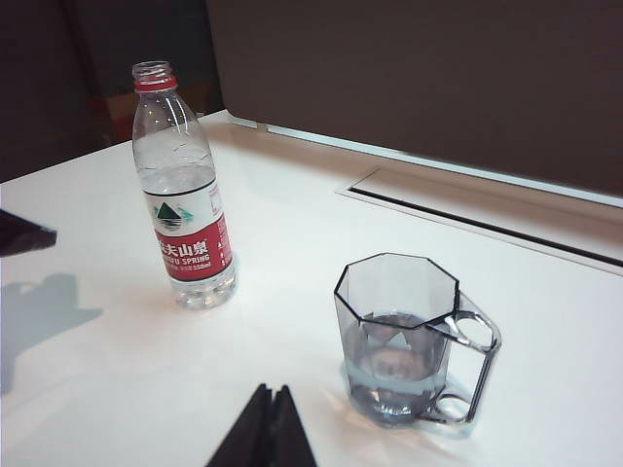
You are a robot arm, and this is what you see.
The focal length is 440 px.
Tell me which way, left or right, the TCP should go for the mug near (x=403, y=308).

Right

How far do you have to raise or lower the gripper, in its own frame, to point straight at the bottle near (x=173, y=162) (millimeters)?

59 mm down

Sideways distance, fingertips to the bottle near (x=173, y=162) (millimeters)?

113 mm to the left

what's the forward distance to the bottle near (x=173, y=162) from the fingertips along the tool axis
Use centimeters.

27.3 cm

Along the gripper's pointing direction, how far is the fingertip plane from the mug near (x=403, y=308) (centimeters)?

19.7 cm

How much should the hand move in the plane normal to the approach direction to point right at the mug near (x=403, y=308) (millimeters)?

71 mm to the right / 145 mm down

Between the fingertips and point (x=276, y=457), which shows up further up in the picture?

The fingertips

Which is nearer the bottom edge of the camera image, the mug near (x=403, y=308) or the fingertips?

The fingertips

